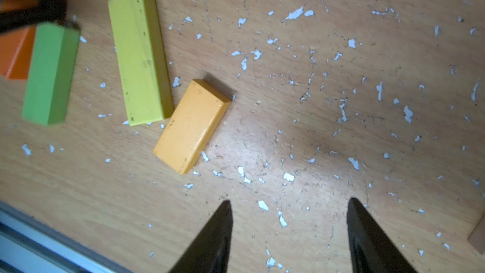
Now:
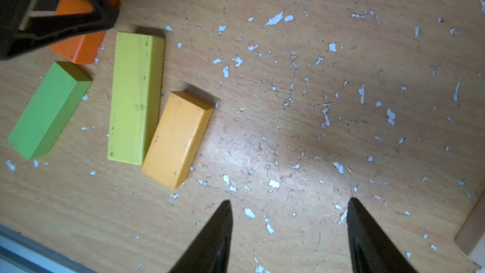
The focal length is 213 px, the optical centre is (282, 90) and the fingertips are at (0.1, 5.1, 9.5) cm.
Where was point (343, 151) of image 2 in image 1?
[358, 147]
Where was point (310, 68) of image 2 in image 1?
[328, 64]
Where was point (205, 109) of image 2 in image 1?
[224, 101]
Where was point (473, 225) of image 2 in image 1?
out of view
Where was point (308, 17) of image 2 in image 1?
[329, 13]
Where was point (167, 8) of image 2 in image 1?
out of view
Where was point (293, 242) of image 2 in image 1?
[305, 235]
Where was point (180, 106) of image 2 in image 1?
[199, 95]
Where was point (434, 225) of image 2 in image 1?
[448, 223]
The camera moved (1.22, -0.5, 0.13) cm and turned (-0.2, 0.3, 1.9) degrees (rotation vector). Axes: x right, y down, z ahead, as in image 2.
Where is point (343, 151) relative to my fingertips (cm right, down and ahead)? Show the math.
Same point in image 1: (358, 147)
Lens distortion: small
Without the rotation = (358, 147) rotated by (0.2, -0.3, -1.9) degrees = (359, 144)
Disparity in x = 359 - 343 = 16 px
Pixels from centre = 359 - 282 = 77 px
Depth = (focal length * move right - pixels from centre * move ahead) / disparity = (213 * 1.22 - 77 * 0.13) / 16 = (259.86 - 10.01) / 16 = 249.85 / 16 = 15.6 cm
Right of the camera ~ 4.4 cm
Down from the camera ~ 4.2 cm
From the fingertips = (right, down, depth) - fingertips = (4.4, 4.2, 15.6) - (0.1, 5.1, 9.5) = (4.3, -0.9, 6.1) cm
Between the fingers? no
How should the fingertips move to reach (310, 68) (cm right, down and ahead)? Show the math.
Same point in image 1: (328, 64)
Lens distortion: small
Without the rotation = (328, 64) rotated by (0.2, -0.3, -1.9) degrees = (326, 62)
Disparity in x = 326 - 310 = 16 px
Pixels from centre = 326 - 282 = 44 px
Depth = (focal length * move right - pixels from centre * move ahead) / disparity = (213 * 1.22 - 44 * 0.13) / 16 = (259.86 - 5.72) / 16 = 254.14 / 16 = 15.9 cm
Right of the camera ~ 2.0 cm
Down from the camera ~ -1.5 cm
From the fingertips = (right, down, depth) - fingertips = (2.0, -1.5, 15.9) - (0.1, 5.1, 9.5) = (1.9, -6.6, 6.4) cm
Between the fingers? no
